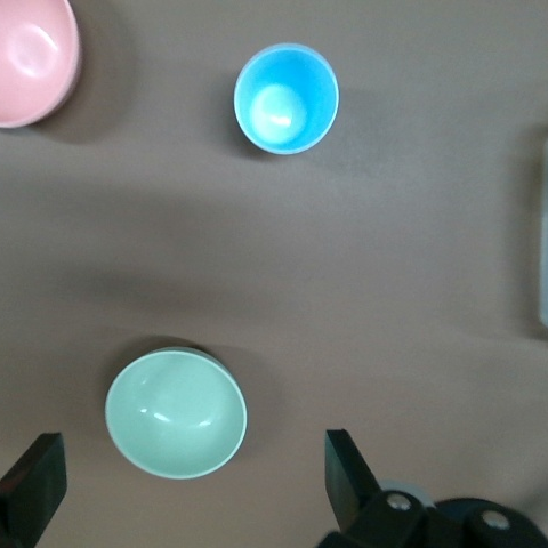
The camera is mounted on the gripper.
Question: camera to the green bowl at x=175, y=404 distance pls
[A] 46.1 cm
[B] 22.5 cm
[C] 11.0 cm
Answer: A

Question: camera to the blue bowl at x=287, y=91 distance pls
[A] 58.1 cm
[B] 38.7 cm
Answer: B

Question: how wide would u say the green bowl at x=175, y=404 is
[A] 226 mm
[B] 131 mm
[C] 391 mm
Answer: B

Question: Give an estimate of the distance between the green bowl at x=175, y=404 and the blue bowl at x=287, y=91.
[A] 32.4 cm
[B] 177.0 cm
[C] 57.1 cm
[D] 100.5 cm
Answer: A

